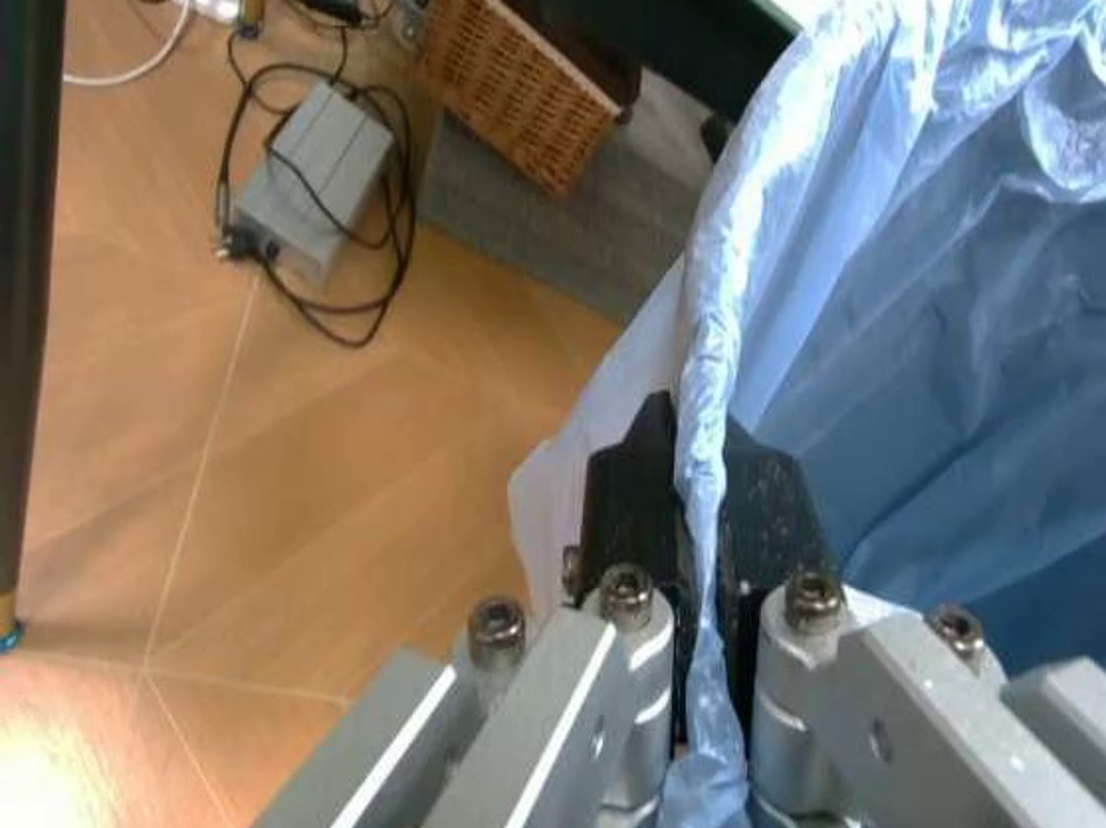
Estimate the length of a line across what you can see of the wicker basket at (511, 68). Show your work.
True size ≈ 16.9 cm
Edge pixels: (465, 121), (541, 35)
Size in pixels = √((541 - 465)² + (121 - 35)²) = 115 px
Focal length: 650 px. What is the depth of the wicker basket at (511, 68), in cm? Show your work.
Distance from the camera = focal length · true size / size in pixels = 650 · 16.9 / 115 = 95.5 cm
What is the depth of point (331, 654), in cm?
77.5
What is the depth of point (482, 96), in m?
1.00
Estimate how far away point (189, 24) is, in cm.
98.8
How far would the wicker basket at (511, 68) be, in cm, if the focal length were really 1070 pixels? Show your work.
Distance from the camera = focal length · true size / size in pixels = 1070 · 16.9 / 115 = 157.2 cm
